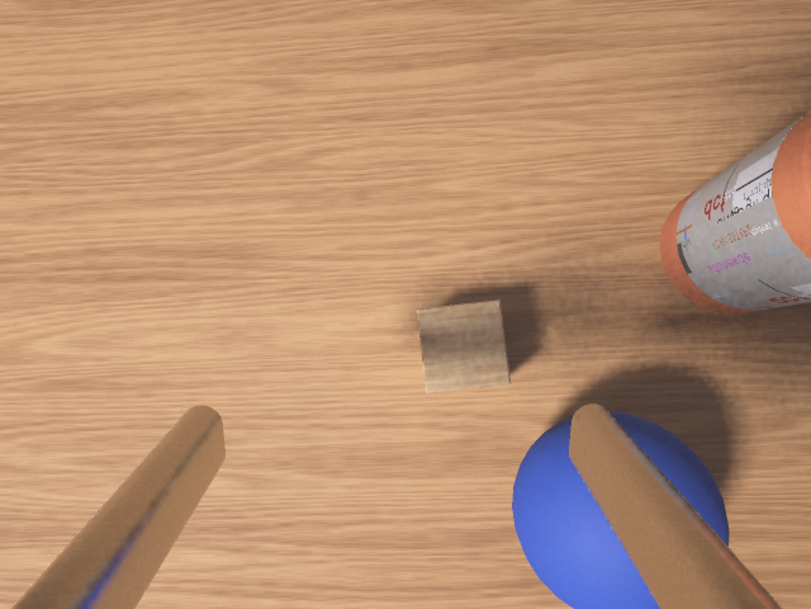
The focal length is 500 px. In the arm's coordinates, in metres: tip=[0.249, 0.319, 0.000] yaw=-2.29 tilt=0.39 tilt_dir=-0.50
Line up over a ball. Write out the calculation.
Ball: pixel (578, 525)
Going straight down, the gripper lands at: (416, 405)
Gap right in the image ≈ 0.050 m
Gap up in the image ≈ -0.030 m
Image right, in the arm's axes = (cos(yaw), sin(yaw)) = (cos(-2.29), sin(-2.29)) = (-0.659, -0.752)
Image up, in the arm's axes = (-sin(yaw), cos(yaw)) = (0.752, -0.659)
Move = gap right × image right + gap up × image up = 0.050 × (-0.659, -0.752) + (-0.030) × (0.752, -0.659) = (-0.056, -0.018) m
Goal = tip + move = (0.249, 0.319) + (-0.056, -0.018) = (0.193, 0.301) m
Length of the move = √((-0.056)² + (-0.018)²) = 0.059 m
Lined up already (within 0.02 m)? 0.059 ≥ 0.02, so no
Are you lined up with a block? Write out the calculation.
Block: pixel (463, 347)
Going straight down, the gripper lands at: (416, 405)
Gap right in the image ≈ 0.019 m
Gap up in the image ≈ 0.023 m
Image right, in the arm's axes = (cos(yaw), sin(yaw)) = (cos(-2.29), sin(-2.29)) = (-0.659, -0.752)
Image up, in the arm's axes = (-sin(yaw), cos(yaw)) = (0.752, -0.659)
Move = gap right × image right + gap up × image up = 0.019 × (-0.659, -0.752) + 0.023 × (0.752, -0.659) = (0.005, -0.029) m
Goal = tip + move = (0.249, 0.319) + (0.005, -0.029) = (0.254, 0.290) m
Length of the move = √(0.005² + (-0.029)²) = 0.029 m
Lined up (within 0.02 m)? 0.029 ≥ 0.02, so no
